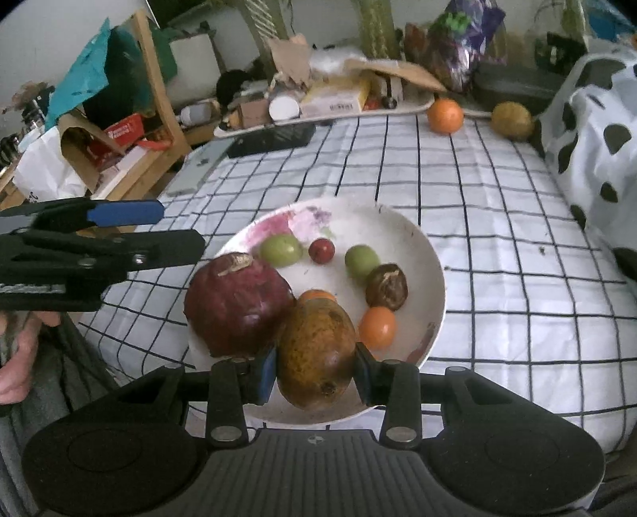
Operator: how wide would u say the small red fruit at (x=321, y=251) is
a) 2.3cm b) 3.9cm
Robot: a)
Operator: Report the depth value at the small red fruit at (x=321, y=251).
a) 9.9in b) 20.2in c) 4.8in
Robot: a)
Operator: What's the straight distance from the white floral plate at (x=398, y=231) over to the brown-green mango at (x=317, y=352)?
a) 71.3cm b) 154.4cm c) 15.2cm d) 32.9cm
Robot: c)
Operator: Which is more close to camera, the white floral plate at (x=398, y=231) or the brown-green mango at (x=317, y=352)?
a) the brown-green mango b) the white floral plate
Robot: a)
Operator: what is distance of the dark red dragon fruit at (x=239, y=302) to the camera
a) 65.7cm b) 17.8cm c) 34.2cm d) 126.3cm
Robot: b)
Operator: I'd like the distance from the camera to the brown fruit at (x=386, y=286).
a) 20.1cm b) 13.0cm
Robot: a)
